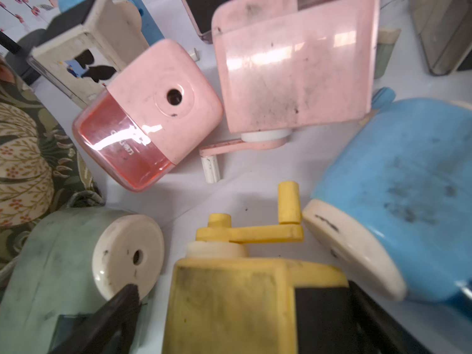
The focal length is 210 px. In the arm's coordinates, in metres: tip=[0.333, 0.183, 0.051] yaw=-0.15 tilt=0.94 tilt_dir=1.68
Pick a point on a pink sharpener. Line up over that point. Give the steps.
Pink sharpener: at (157, 110)
Where the gripper would land: (236, 300)
Offset right in the image ≈ -0.035 m
Offset up in the image ≈ 0.087 m
Image right, in the arm's axes = (cos(yaw), sin(yaw)) = (cos(-0.15), sin(-0.15)) = (0.989, -0.149)
Image up, in the arm's axes = (-sin(yaw), cos(yaw)) = (0.149, 0.989)
Move = offset right * image right + offset up * image up = -0.035 * (0.989, -0.149) + 0.087 * (0.149, 0.989) = (-0.022, 0.091) m
Goal = tip + move = (0.333, 0.183) + (-0.022, 0.091) = (0.311, 0.274) m
Distance to move = sqrt((-0.022)^2 + 0.091^2) = 0.094 m
Lined up to begin with (within 0.02 m)? 0.094 >= 0.02, so no
